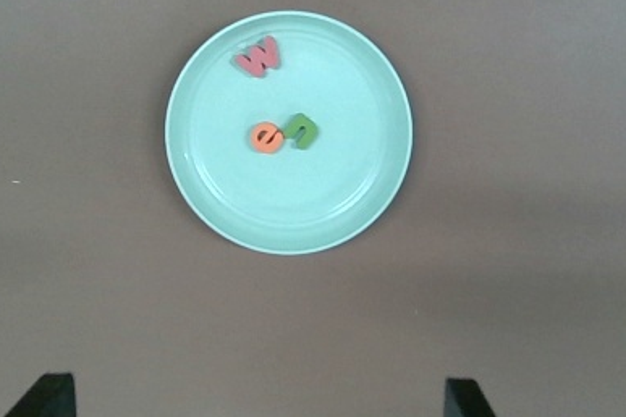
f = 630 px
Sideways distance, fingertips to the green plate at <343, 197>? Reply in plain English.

About 4.6 cm right.

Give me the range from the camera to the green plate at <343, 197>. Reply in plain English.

That's 53.3 cm.

